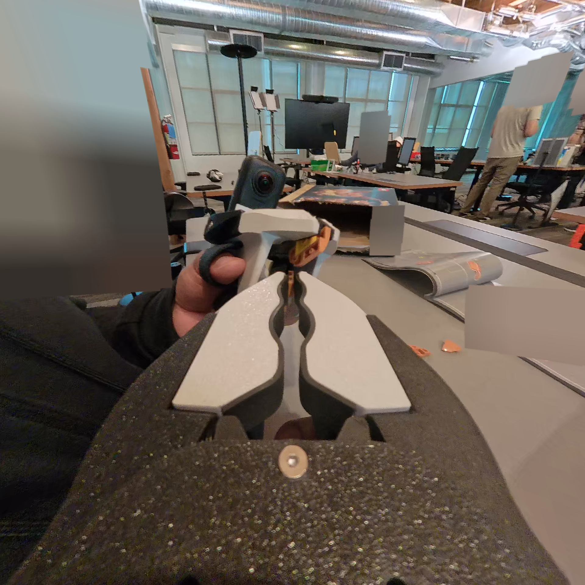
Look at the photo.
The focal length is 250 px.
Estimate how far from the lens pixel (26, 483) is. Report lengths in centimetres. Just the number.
10.2
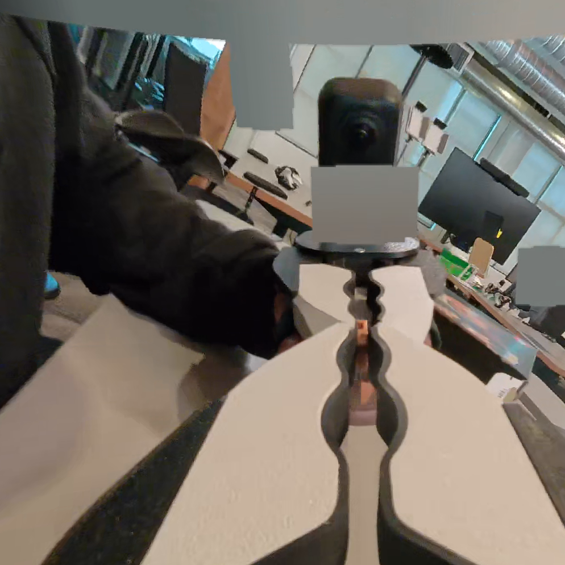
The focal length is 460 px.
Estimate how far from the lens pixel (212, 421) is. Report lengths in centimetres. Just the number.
9.0
